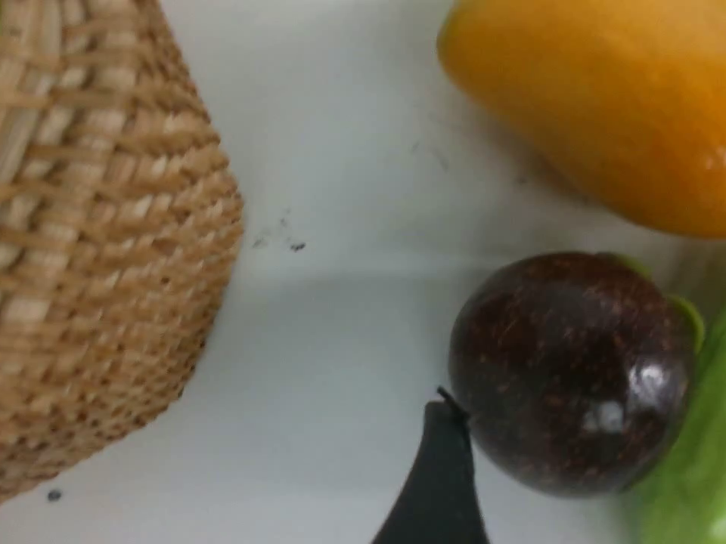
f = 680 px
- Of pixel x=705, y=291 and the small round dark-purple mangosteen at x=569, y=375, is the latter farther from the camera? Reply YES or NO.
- NO.
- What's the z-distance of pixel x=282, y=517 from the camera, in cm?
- Pixel x=282, y=517 sits about 20.6cm away.
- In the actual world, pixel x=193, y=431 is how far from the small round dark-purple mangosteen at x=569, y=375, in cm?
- Straight line: 11.6cm.
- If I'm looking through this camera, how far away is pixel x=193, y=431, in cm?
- Roughly 21.1cm from the viewpoint.
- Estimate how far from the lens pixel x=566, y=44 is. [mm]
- Roughly 179mm.
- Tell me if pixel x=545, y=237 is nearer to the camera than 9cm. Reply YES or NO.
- NO.
